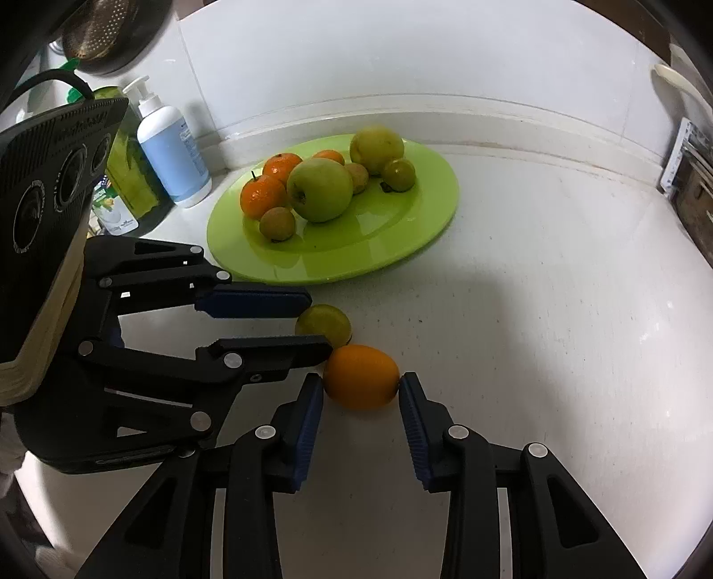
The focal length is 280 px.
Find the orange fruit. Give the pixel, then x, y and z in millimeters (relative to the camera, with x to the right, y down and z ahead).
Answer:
(361, 377), at (1, 30, 116)

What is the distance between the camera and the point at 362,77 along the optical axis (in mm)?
231

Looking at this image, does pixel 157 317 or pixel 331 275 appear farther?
pixel 157 317

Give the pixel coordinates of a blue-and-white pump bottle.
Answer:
(172,152)

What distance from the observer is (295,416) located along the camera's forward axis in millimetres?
88

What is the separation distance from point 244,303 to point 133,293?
0.192 ft

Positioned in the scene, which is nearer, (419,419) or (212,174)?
(419,419)

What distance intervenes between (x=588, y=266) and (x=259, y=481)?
0.812ft

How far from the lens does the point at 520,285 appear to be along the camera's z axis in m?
0.16

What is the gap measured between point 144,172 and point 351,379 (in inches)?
13.70

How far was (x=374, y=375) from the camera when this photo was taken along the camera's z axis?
0.12 metres

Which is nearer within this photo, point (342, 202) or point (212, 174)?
point (342, 202)

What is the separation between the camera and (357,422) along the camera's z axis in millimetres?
131

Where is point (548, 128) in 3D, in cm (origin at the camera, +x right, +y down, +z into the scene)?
(23.8, -22.5, 23.0)

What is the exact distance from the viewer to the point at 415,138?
11.07 inches

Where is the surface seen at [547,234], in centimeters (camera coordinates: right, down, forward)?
(15.7, -6.0, 18.5)

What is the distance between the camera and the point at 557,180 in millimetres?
229

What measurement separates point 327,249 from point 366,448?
0.13 m

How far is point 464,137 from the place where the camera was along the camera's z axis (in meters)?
0.27
